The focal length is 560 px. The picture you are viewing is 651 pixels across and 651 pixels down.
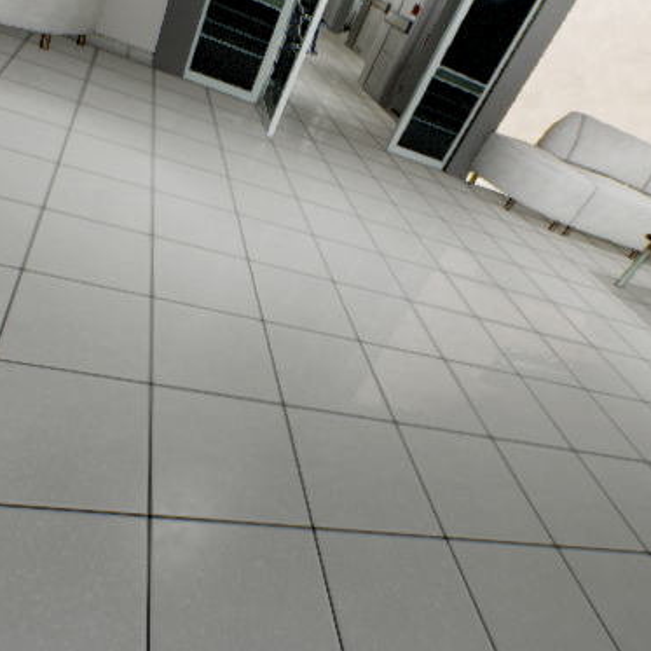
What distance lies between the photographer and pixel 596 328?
4.28m

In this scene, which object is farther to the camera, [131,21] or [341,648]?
[131,21]

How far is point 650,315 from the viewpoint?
5174 millimetres

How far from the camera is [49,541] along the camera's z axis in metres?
1.34

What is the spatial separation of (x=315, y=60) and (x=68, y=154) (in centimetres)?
712

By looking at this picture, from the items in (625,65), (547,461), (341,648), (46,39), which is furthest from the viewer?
(625,65)

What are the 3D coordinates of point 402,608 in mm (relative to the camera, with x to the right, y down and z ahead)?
(206, 797, 1674)

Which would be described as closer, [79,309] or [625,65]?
[79,309]

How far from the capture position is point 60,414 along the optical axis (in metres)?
1.62

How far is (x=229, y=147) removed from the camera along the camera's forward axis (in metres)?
4.03

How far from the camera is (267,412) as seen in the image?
2.04 meters

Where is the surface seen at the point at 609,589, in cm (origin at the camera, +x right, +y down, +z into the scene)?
(99, 92, 214)

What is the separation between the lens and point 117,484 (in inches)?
60.7

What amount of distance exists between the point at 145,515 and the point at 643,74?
6.81m

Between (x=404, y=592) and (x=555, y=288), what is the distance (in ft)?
11.5

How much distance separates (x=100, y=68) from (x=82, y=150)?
5.48 feet

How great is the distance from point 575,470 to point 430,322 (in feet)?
3.29

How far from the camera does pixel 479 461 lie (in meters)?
2.38

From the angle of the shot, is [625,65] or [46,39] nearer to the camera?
[46,39]

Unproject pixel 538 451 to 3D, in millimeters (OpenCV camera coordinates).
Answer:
(933, 550, 2644)

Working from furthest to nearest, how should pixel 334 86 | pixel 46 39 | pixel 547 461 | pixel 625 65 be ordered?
pixel 334 86, pixel 625 65, pixel 46 39, pixel 547 461

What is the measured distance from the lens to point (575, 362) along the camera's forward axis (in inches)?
143

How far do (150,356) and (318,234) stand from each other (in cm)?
174
